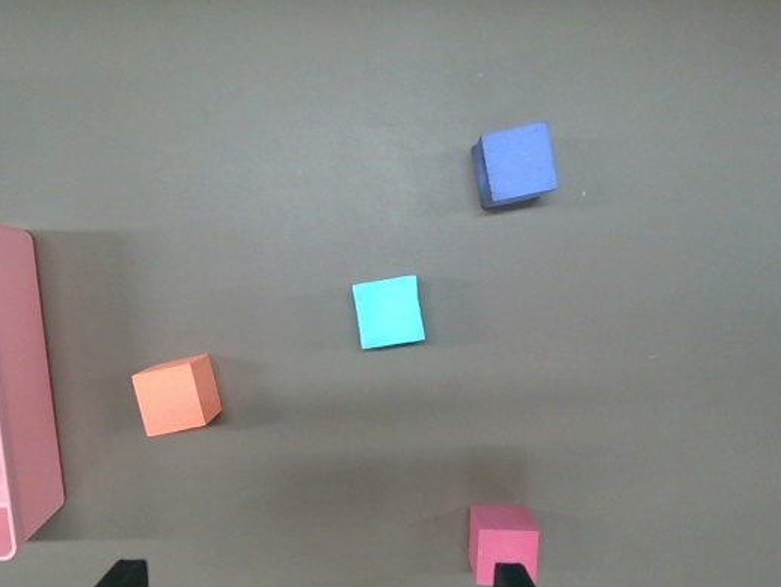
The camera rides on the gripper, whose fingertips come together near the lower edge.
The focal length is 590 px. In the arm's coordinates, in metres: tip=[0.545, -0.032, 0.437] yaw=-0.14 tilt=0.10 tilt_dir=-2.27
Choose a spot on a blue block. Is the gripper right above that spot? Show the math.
Blue block: at (514, 166)
Going straight down, the gripper lands at: (372, 349)
Error right in the picture ≈ 0.127 m
Error up in the picture ≈ 0.160 m
Picture right, in the arm's axes = (cos(yaw), sin(yaw)) = (cos(-0.14), sin(-0.14)) = (0.990, -0.140)
Picture up, in the arm's axes = (-sin(yaw), cos(yaw)) = (0.140, 0.990)
Move = error right × picture right + error up × picture up = 0.127 × (0.990, -0.140) + 0.160 × (0.140, 0.990) = (0.148, 0.141) m
New position = tip + move = (0.545, -0.032) + (0.148, 0.141) = (0.693, 0.109) m
Length of the move = √(0.148² + 0.141²) = 0.204 m
Lined up (within 0.02 m)? 0.204 ≥ 0.02, so no
